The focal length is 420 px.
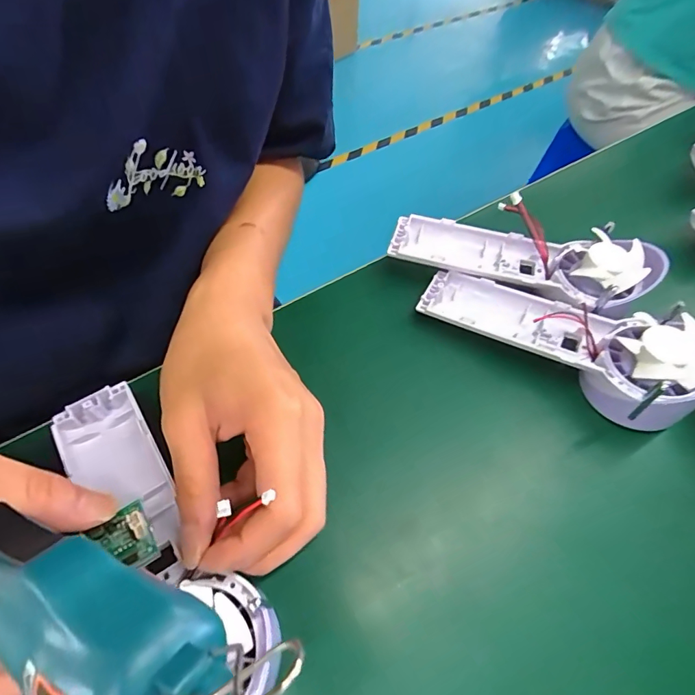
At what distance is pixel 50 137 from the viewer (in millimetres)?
207

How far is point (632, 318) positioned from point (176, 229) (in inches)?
11.90

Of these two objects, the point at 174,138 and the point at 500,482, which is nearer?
the point at 174,138

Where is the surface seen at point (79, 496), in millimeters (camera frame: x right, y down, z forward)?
(-116, 64, 183)

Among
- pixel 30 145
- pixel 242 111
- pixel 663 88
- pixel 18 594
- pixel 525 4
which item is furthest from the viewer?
pixel 525 4

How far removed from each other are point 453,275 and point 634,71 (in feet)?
2.288

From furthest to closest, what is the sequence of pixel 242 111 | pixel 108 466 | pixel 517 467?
pixel 517 467 > pixel 242 111 > pixel 108 466

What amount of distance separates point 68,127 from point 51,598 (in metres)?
0.208

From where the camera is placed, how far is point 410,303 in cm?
35.5

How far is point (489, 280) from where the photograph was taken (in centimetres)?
29.1

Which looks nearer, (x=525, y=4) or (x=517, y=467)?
(x=517, y=467)

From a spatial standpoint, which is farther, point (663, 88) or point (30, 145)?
point (663, 88)

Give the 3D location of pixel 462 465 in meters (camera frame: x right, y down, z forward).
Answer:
(0.105, 0.108, 0.388)

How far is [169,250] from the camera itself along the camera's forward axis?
30.0 centimetres

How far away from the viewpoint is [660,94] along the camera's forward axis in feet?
2.369

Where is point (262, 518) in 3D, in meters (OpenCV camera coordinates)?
(-0.036, 0.072, 0.178)

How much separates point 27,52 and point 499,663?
0.549 meters

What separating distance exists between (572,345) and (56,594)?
279 millimetres

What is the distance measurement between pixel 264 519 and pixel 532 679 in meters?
0.362

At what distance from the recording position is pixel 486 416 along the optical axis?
1.166ft

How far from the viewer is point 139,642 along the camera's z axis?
0.329ft

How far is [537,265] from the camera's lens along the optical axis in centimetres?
30.4

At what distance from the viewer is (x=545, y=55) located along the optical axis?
87.61 inches
